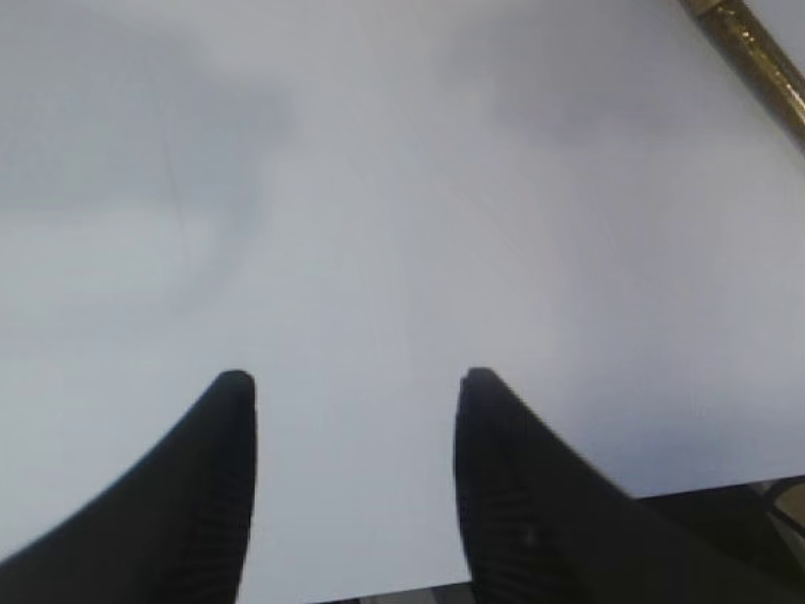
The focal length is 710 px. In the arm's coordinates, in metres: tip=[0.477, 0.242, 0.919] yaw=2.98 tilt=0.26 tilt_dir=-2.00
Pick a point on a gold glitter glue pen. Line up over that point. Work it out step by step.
Gold glitter glue pen: pixel (725, 18)
Going straight down, the gripper lands at: (322, 273)
Error right in the picture ≈ 0.136 m
Error up in the picture ≈ 0.090 m
Picture right, in the arm's axes = (cos(yaw), sin(yaw)) = (cos(2.98), sin(2.98)) = (-0.987, 0.161)
Picture up, in the arm's axes = (-sin(yaw), cos(yaw)) = (-0.161, -0.987)
Move = error right · picture right + error up · picture up = 0.136 · (-0.987, 0.161) + 0.090 · (-0.161, -0.987) = (-0.149, -0.067) m
Target = tip + move = (0.477, 0.242) + (-0.149, -0.067) = (0.328, 0.175) m
Length of the move = √((-0.149)² + (-0.067)²) = 0.163 m
Lined up before the move (within 0.02 m)? 0.163 ≥ 0.02, so no
